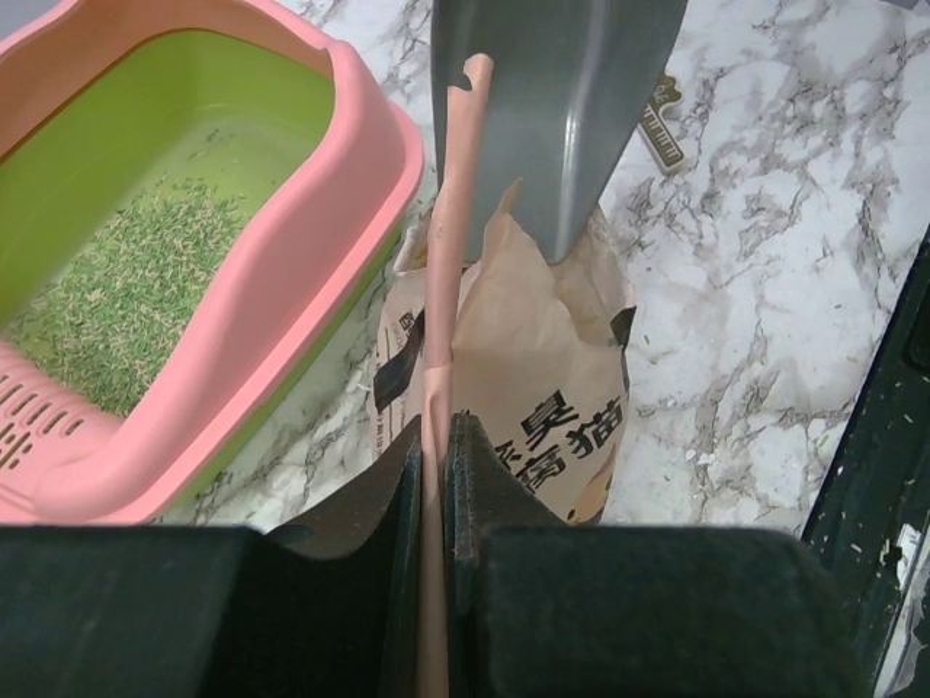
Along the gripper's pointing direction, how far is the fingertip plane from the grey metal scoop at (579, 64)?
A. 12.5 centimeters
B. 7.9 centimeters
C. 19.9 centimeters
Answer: A
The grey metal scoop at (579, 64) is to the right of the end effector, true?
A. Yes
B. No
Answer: A
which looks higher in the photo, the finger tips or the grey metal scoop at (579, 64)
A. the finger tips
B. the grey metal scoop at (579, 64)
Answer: B
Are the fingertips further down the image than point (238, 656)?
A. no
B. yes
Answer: A
